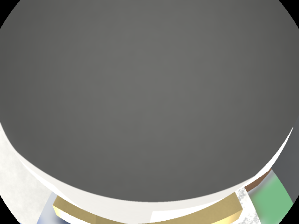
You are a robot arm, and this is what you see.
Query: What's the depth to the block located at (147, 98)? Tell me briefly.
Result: I'd estimate 0.003m.
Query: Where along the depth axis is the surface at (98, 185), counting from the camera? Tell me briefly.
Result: Estimated at 0.006m.
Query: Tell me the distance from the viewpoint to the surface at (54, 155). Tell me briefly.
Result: Estimated at 0.005m.
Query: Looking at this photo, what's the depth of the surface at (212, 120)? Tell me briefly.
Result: Roughly 0.003m.
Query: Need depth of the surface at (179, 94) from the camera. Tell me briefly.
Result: Looks like 0.003m.
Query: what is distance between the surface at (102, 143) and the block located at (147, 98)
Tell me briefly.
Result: They're about 0.003m apart.
